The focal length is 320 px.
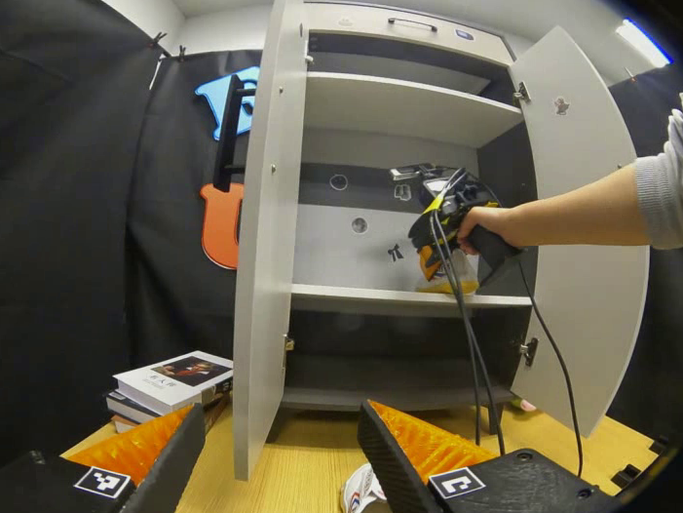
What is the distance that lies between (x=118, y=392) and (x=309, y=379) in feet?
1.24

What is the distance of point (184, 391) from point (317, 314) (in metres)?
0.35

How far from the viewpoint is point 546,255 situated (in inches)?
19.20

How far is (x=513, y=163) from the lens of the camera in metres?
0.61

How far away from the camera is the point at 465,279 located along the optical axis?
47.0cm

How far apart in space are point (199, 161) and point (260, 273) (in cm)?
81.4

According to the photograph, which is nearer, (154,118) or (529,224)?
(529,224)

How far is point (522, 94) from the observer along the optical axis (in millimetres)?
508

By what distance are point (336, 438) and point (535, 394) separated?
37.9 cm

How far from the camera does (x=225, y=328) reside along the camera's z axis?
84.8cm

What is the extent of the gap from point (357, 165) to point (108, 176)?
0.72 meters

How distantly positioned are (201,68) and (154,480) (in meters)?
1.35

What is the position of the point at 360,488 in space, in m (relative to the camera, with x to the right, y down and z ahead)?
(0.041, 0.338, 0.299)

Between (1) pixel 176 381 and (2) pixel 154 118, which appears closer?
(1) pixel 176 381

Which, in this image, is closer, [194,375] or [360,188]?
[194,375]

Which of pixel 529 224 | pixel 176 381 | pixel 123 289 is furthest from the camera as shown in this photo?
pixel 123 289

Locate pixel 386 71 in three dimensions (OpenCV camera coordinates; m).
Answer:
(0.138, -0.541, 0.672)

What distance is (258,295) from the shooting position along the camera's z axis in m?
0.24

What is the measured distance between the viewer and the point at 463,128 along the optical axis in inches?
26.52

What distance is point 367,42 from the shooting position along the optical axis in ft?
1.81

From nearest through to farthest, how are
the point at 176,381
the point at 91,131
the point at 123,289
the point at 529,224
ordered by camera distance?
1. the point at 529,224
2. the point at 176,381
3. the point at 91,131
4. the point at 123,289

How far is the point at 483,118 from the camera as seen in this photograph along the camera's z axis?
0.60m

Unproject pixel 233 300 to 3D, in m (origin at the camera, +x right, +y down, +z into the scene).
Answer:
(-0.309, 0.145, 0.847)
